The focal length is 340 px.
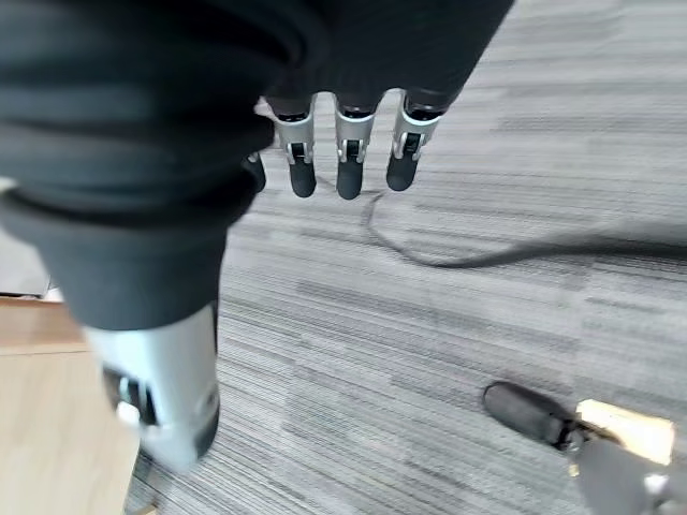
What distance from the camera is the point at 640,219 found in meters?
0.499

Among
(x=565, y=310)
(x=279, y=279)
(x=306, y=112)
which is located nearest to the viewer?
(x=306, y=112)

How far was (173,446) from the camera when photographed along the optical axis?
0.082m

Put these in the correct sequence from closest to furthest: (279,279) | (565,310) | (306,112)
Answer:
(306,112) → (565,310) → (279,279)

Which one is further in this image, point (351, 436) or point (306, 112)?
point (351, 436)

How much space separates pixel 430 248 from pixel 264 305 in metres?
0.359

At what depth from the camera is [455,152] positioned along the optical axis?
62.7 centimetres

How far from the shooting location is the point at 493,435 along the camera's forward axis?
523mm

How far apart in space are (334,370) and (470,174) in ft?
1.434

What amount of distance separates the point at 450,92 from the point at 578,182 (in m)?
0.608

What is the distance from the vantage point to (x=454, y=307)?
569 millimetres

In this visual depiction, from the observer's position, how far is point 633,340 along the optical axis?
46.9 centimetres

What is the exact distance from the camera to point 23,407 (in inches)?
17.02

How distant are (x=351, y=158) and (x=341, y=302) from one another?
0.504 m

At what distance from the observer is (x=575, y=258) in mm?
519

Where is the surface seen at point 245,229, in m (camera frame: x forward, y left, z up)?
(0.775, 0.184, 0.103)

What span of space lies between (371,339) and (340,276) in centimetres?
13.6

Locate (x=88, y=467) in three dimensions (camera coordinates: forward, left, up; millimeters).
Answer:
(525, 365, -299)

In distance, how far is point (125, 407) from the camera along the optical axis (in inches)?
2.80

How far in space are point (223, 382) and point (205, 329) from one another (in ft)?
2.399

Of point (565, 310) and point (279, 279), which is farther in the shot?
point (279, 279)

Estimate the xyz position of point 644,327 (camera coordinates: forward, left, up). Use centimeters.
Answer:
(46.6, -44.1, -7.4)

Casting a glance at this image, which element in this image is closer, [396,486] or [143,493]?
[396,486]
